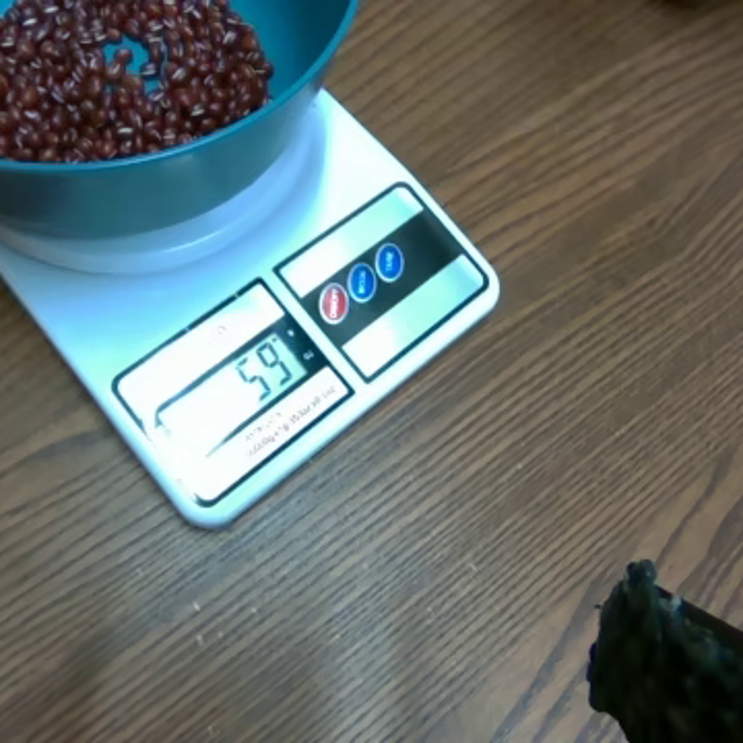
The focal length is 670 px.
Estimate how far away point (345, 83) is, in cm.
31.3
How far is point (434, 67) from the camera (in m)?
0.32
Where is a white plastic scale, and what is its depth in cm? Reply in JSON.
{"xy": [234, 351], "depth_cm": 24.0}
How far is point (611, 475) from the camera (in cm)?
25.3
